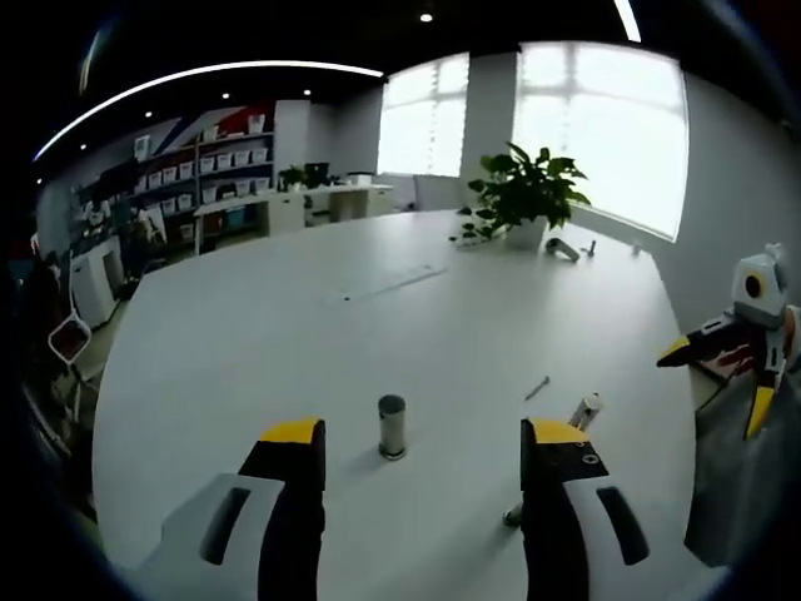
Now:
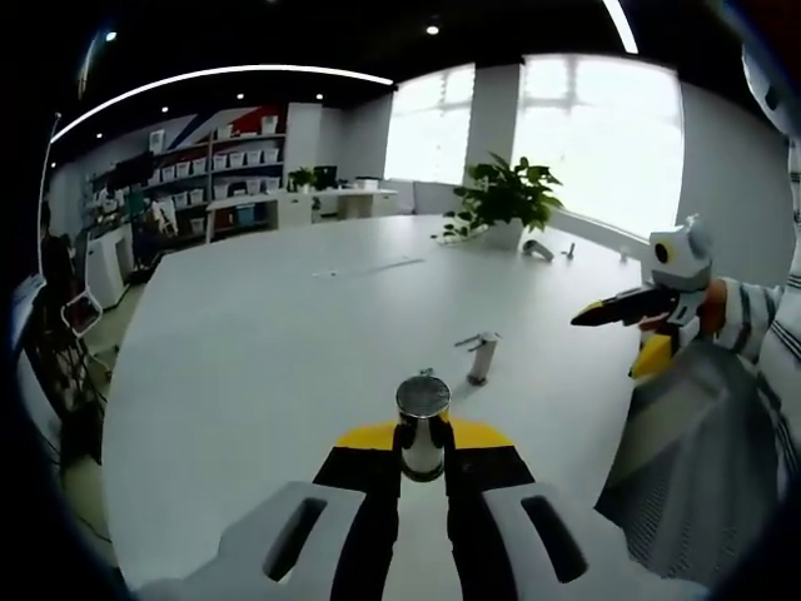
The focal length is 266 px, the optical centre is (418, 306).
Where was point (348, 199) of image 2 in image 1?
[341, 196]
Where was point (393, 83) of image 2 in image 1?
[384, 75]
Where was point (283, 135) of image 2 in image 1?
[271, 134]
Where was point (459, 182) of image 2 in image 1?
[457, 174]
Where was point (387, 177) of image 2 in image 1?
[380, 171]
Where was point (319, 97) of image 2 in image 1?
[307, 92]
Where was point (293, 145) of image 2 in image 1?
[282, 143]
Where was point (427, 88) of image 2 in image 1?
[419, 79]
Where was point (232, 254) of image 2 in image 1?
[218, 271]
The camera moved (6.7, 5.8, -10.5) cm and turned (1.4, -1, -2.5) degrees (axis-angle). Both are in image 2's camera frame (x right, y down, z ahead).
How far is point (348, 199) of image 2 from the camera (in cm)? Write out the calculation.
Same point in image 1: (341, 196)
Lens distortion: too large to triangulate
Estimated depth ≈ 351.6 cm
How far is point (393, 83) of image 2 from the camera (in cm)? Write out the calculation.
Same point in image 1: (384, 75)
Lens distortion: too large to triangulate
Estimated depth ≈ 326.9 cm
